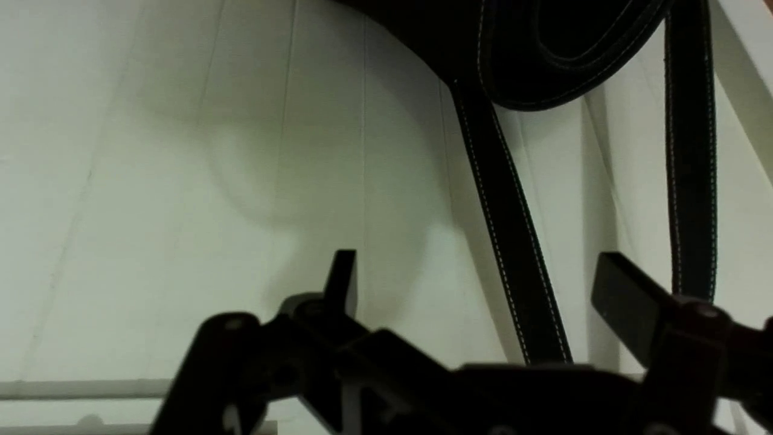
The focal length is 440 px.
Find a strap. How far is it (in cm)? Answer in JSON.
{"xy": [535, 315], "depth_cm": 31.6}
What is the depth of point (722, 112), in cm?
50.3
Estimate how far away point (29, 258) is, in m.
0.353
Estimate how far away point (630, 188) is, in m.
0.452
